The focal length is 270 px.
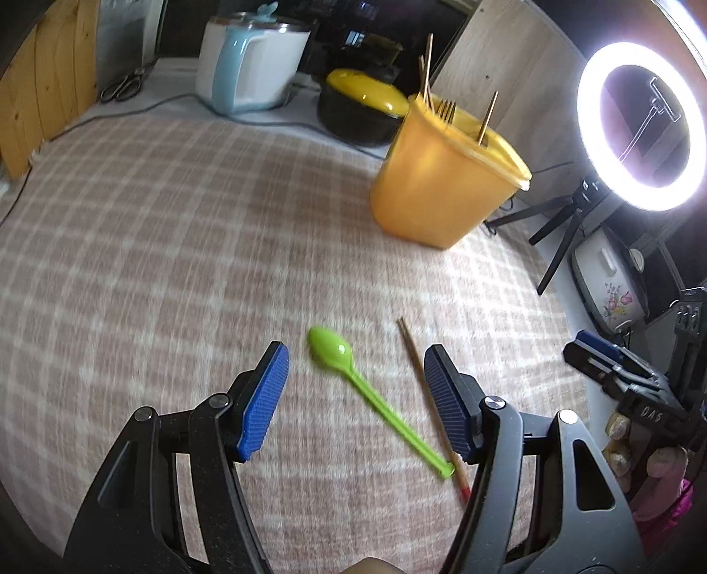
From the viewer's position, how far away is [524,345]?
301 millimetres

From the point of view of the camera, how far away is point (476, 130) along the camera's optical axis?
0.276m

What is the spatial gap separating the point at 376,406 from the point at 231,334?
122 millimetres

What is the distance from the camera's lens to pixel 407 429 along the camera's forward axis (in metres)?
0.191

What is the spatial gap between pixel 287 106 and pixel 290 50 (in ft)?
0.379

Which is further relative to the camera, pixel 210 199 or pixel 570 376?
pixel 570 376

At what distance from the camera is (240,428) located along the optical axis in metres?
0.065

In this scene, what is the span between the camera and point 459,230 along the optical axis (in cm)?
29.3

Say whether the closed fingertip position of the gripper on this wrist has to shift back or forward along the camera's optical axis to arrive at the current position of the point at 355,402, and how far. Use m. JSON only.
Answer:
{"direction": "forward", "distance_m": 0.060}

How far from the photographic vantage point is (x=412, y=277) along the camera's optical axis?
0.282 meters

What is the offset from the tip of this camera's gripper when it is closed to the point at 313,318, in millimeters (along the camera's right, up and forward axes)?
(-33, 4, 84)

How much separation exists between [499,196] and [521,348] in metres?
0.195

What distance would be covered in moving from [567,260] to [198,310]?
2.522 ft

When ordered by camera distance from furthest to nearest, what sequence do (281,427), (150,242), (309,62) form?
(309,62) → (150,242) → (281,427)

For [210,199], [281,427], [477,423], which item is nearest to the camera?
[477,423]

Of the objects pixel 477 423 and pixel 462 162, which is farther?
pixel 462 162

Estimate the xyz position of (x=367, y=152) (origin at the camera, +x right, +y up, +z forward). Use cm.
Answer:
(2.0, 19.5, 38.8)

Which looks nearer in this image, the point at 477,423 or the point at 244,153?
the point at 477,423

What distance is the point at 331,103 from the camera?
0.336 m

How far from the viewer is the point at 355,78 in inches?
12.69

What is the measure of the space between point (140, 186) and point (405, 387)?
323mm

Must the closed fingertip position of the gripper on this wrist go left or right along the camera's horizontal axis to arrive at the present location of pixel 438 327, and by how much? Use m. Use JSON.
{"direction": "right", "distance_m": 0.084}

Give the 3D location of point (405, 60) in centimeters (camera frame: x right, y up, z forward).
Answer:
(10.8, 46.4, 43.1)

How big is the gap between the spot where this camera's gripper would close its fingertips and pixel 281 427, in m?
0.088

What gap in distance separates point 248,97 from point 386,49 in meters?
0.324

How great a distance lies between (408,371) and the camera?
8.71 inches

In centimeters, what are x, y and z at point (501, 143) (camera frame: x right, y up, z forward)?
(18.2, 16.9, 27.2)
